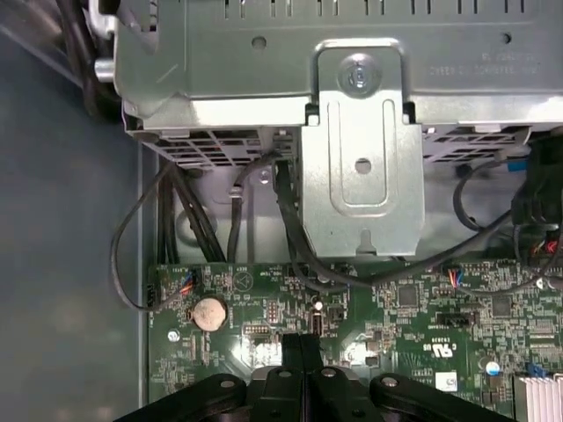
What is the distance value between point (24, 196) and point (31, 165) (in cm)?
1.2

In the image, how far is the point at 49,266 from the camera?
0.429 ft

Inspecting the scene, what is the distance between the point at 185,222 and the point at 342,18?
15.6cm

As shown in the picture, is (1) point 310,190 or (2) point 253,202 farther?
(2) point 253,202

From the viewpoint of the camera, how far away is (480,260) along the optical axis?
0.22 metres

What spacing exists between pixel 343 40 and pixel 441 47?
0.130ft

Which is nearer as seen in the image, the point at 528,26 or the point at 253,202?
the point at 528,26

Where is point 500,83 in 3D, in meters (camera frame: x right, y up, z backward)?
(0.090, 0.053, -0.140)

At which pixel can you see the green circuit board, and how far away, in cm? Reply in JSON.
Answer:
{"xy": [414, 308], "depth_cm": 21.6}

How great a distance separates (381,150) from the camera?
0.454ft

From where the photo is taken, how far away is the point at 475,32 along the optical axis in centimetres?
14.0

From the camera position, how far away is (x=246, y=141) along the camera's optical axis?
0.17 metres

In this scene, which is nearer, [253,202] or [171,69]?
[171,69]

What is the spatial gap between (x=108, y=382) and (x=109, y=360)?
0.44 inches

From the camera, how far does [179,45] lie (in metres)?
0.14

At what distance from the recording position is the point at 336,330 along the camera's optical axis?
0.709ft

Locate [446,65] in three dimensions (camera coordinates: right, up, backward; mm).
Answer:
(68, 61, -140)

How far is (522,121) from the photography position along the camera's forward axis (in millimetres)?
142
